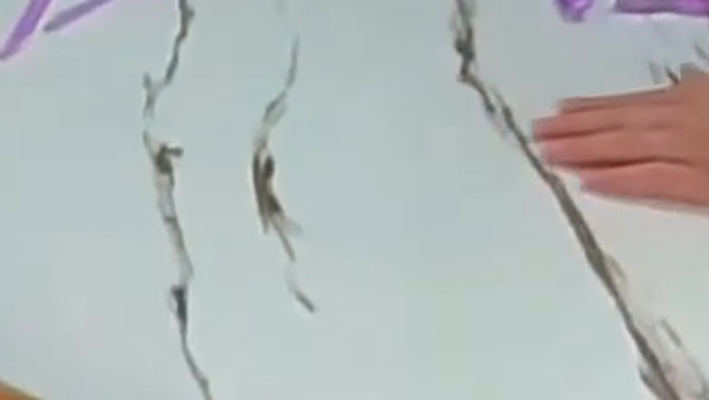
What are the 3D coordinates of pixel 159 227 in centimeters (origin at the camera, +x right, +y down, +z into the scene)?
(-9.4, 1.4, 61.7)

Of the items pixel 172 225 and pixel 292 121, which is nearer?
pixel 172 225

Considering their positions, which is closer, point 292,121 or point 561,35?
point 292,121

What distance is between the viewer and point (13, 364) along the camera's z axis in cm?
53.3

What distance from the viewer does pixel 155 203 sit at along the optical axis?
2.079ft

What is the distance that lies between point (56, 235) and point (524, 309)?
23.0 centimetres

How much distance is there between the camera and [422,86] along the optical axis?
2.381 feet

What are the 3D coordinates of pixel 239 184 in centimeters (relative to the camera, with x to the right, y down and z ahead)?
(-5.8, -0.8, 64.2)

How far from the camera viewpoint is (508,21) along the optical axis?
0.79 m

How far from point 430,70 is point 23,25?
251mm

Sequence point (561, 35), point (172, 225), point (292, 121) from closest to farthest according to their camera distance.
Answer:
point (172, 225), point (292, 121), point (561, 35)

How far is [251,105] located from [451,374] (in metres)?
0.24

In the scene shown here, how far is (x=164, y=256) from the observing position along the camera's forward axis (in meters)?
0.60

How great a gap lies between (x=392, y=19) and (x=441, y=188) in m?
0.19

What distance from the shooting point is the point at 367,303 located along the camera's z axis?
0.57m

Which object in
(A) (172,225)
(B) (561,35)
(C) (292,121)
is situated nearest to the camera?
(A) (172,225)

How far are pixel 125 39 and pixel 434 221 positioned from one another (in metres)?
0.26

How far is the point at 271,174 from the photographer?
25.59 inches

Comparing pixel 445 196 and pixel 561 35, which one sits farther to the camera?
pixel 561 35

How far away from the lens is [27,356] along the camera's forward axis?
538mm

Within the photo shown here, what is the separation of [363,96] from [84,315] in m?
0.23

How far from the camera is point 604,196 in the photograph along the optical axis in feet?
2.09

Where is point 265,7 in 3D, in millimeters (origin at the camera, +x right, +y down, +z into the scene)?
(-56, -124, 805)
